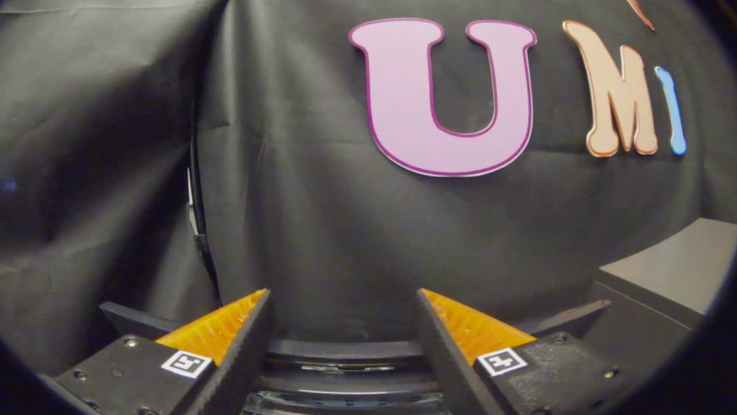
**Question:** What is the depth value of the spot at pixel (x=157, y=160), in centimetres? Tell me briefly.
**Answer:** The camera is 28.4 centimetres from the spot at pixel (x=157, y=160).

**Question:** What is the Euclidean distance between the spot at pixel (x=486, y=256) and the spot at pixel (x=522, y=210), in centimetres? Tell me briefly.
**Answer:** Close to 10.4 centimetres.

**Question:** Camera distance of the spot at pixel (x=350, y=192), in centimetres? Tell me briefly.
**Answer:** The camera is 41.4 centimetres from the spot at pixel (x=350, y=192).

